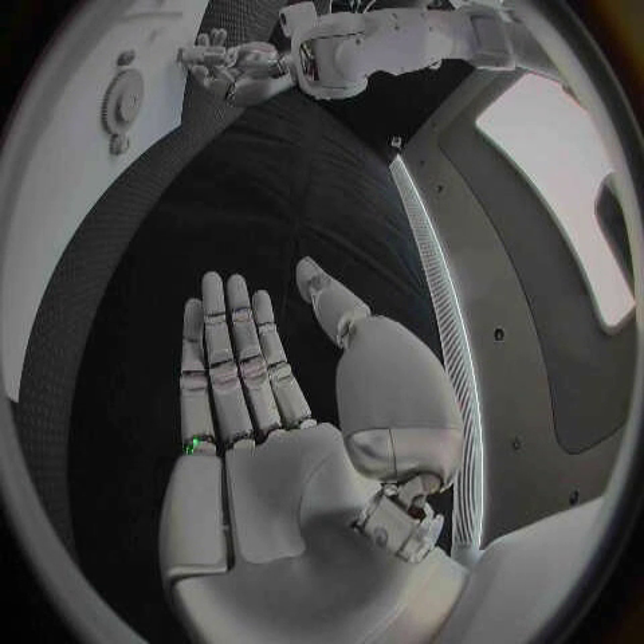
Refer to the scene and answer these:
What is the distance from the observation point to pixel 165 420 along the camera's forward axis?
1.064 ft

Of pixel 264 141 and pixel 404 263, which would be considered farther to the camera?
pixel 404 263

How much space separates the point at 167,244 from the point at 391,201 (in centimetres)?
186.2

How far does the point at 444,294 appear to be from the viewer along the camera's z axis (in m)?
1.304

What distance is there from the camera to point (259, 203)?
2.295 ft

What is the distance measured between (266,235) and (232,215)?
15.1 cm

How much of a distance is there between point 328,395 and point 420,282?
122.7cm

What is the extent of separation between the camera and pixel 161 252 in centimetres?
43.1

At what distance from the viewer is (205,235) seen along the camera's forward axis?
533 mm

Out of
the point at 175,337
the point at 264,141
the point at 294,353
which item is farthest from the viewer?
the point at 264,141

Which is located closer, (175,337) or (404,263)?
(175,337)

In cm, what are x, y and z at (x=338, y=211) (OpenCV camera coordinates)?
(12.7, -52.8, 101.5)

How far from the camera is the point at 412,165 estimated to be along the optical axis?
1.750 meters

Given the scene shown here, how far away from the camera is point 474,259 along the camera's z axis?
109.7cm

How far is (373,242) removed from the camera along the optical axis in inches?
44.81

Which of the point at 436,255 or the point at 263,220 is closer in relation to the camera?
the point at 263,220

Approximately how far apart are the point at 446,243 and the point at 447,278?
284mm

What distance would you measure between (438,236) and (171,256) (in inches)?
76.69

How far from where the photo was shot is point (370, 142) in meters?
1.898

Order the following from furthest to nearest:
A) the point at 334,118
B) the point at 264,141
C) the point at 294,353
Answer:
the point at 334,118
the point at 264,141
the point at 294,353

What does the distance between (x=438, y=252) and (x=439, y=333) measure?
1.982 feet

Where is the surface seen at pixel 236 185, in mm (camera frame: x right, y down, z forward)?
(-351, -467, 655)

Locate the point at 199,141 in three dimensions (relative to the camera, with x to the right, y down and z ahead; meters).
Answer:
(-0.264, -0.319, 0.274)
